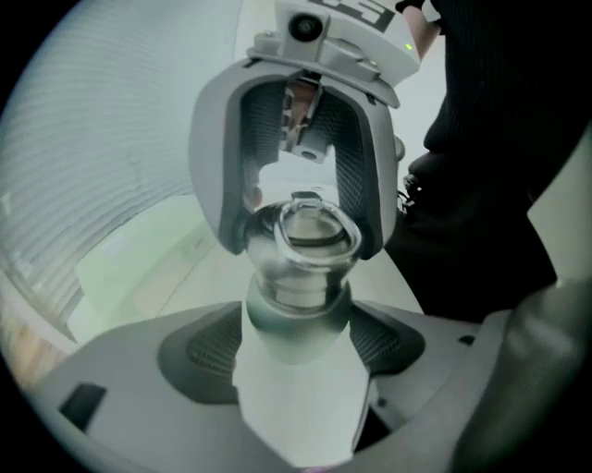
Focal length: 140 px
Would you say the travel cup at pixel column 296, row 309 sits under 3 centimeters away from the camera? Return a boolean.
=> false
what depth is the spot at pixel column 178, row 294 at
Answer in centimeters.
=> 14.8 centimeters
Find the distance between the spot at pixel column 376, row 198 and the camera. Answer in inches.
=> 2.8 inches
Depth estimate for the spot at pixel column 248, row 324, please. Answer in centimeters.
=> 13.4 centimeters
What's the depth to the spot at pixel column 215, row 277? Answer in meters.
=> 0.181 meters
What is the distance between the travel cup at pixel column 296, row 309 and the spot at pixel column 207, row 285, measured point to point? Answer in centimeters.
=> 17.5 centimeters
